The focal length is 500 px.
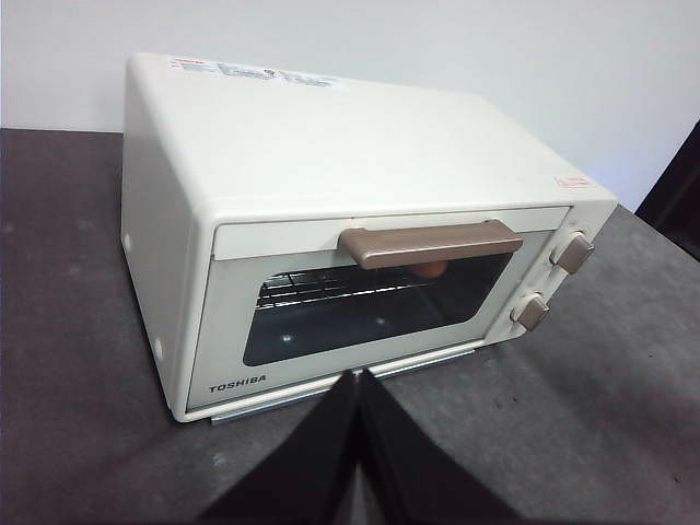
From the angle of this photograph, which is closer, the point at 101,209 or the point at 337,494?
the point at 337,494

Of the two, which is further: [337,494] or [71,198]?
[71,198]

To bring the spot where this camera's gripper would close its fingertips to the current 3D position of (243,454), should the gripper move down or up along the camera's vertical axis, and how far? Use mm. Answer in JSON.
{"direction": "down", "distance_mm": 114}

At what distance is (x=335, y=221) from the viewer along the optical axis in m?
0.285

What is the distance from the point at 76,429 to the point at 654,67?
1.298 m

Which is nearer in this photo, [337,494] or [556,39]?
[337,494]

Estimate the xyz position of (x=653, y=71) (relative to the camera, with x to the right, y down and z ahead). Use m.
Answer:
(0.676, -0.439, 1.142)

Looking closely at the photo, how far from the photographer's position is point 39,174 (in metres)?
0.561

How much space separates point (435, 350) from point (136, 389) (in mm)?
261

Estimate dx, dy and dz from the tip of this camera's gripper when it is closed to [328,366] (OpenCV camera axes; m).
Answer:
(-0.025, 0.054, 0.274)

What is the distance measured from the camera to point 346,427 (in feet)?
0.318

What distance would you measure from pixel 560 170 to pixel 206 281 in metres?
0.325

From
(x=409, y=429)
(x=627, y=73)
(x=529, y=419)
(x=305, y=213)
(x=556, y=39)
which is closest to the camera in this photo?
(x=409, y=429)

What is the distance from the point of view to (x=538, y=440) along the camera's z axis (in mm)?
470

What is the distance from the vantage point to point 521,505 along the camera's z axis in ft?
1.343

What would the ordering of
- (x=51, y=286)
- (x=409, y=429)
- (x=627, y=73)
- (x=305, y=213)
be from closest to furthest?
1. (x=409, y=429)
2. (x=305, y=213)
3. (x=51, y=286)
4. (x=627, y=73)

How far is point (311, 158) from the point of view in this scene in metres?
0.321

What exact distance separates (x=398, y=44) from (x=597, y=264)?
469 mm

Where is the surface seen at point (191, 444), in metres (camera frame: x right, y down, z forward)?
(-0.122, 0.134, 0.367)

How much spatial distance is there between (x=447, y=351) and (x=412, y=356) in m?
0.043

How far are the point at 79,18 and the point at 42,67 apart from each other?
7.4 centimetres

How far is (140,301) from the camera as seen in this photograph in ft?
1.348

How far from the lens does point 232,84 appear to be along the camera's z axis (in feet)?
1.244

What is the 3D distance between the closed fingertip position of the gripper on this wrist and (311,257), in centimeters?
18.0

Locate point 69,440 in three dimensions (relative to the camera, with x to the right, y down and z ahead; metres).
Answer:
(-0.199, 0.122, 0.344)

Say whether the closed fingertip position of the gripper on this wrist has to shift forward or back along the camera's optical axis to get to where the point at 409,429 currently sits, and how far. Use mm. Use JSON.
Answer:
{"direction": "back", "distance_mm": 35}

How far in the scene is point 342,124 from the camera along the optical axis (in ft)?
1.255
